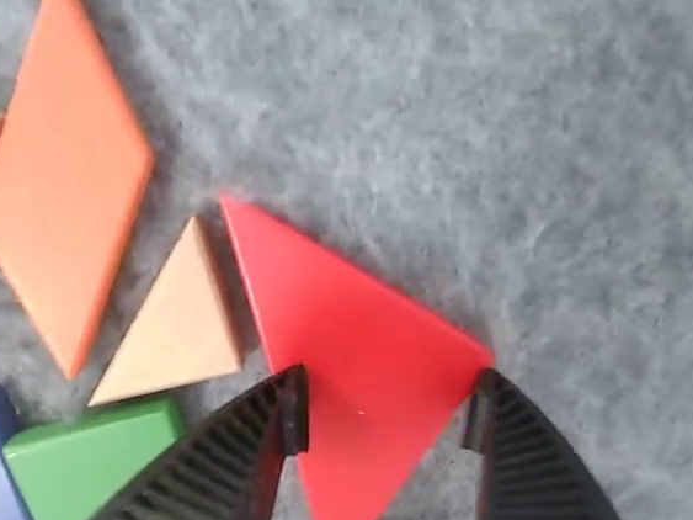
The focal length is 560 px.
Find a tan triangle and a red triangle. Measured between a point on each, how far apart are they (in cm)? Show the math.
Tan triangle: at (180, 341), depth ≈ 11.8 cm
Red triangle: at (390, 369), depth ≈ 12.1 cm
Gap in the image plane ≈ 4.5 cm
Depth gap = 12.1 - 11.8 = 0.3 cm
Straight-line distance = √(gap in the image plane² + depth gap²) = √(4.5² + 0.3²) = 4.5 cm
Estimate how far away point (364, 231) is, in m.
0.12
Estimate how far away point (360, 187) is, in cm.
12.0
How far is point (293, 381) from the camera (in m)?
0.11
